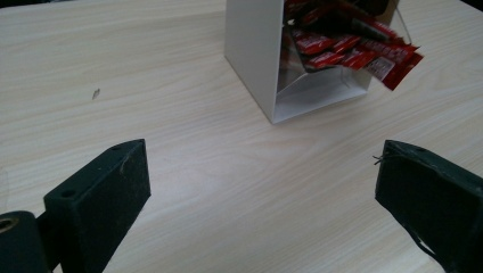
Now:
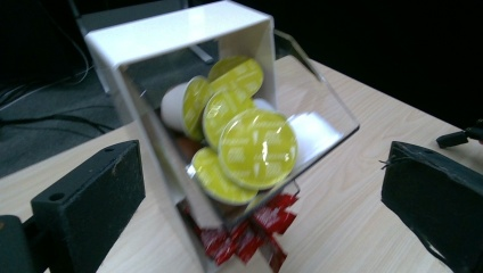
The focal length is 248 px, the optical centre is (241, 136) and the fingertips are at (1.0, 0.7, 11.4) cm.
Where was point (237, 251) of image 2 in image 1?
[343, 62]
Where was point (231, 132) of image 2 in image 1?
out of view
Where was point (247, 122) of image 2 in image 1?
out of view
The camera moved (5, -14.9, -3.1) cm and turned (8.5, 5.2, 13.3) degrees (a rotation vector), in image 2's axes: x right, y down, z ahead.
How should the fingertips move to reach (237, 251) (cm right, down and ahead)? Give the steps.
Match in image 1: (343, 62)
Lens distortion: small
Corrected for the turn = (343, 62) rotated by (-8.5, -5.2, -13.3) degrees = (300, 85)
Shift in y = 85 - 251 = -166 px
Pixels from centre = 85 - 136 = -51 px
Depth = (focal length · move down - pixels from centre · move ahead) / shift = (248 · (-14.9) - (-51) · (-3.1)) / (-166) = (-3695.2 - 158.1) / (-166) = -3853.3 / (-166) = 23.2 cm
Right of the camera = (x - centre x) · depth / focal length = (237 - 241) · 23.2 / 248 = -0.4 cm
Down from the camera = (y - centre y) · depth / focal length = (251 - 136) · 23.2 / 248 = 10.8 cm
Offset = (right, down, depth) - fingertips = (-0.4, 10.8, 23.2) - (1.0, 0.7, 11.4) = (-1.4, 10.1, 11.8) cm
Between the fingers? no
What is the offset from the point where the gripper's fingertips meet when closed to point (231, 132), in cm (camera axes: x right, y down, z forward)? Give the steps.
Match in image 1: out of view, so can't triangulate
Depth ≈ 17.0 cm
Right of the camera = (x - centre x) · depth / focal length = (231 - 241) · 17.0 / 248 = -0.7 cm
Down from the camera = (y - centre y) · depth / focal length = (132 - 136) · 17.0 / 248 = -0.3 cm
Offset = (right, down, depth) - fingertips = (-0.7, -0.3, 17.0) - (1.0, 0.7, 11.4) = (-1.7, -1.0, 5.6) cm
Between the fingers? no
